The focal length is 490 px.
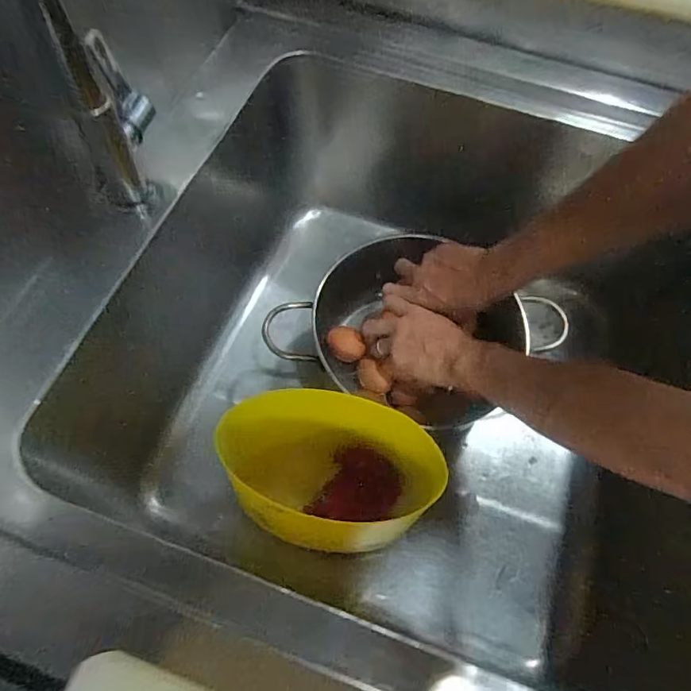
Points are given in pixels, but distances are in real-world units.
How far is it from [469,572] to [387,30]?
1.984 ft

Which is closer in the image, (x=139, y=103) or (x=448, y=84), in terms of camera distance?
(x=139, y=103)

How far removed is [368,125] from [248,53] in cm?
17.0

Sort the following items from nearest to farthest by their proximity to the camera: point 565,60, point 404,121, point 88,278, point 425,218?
point 88,278 → point 565,60 → point 404,121 → point 425,218

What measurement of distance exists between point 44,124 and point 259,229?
0.341m

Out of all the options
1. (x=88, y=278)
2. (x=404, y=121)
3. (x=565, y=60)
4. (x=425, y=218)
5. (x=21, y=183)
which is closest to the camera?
(x=21, y=183)

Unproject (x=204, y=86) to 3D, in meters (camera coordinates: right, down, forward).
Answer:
(-0.145, -0.267, 0.502)

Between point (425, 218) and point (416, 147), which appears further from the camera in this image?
point (425, 218)

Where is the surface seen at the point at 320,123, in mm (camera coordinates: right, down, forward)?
(-32, -281, 616)

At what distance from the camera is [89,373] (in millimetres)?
541

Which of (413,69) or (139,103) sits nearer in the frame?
(139,103)

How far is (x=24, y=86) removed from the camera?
1.116 feet

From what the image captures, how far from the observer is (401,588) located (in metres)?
0.530

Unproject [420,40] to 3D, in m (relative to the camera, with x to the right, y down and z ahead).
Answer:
(0.081, -0.329, 0.526)

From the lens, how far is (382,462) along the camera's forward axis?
0.523m

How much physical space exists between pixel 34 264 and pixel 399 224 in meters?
0.500

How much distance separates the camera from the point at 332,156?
2.162ft

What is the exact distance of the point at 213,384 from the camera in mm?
618

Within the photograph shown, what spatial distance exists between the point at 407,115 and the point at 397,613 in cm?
58.6

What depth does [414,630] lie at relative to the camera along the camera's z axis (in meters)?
0.503

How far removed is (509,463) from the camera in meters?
0.607

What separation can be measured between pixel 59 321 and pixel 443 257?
393mm

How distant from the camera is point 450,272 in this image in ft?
1.794
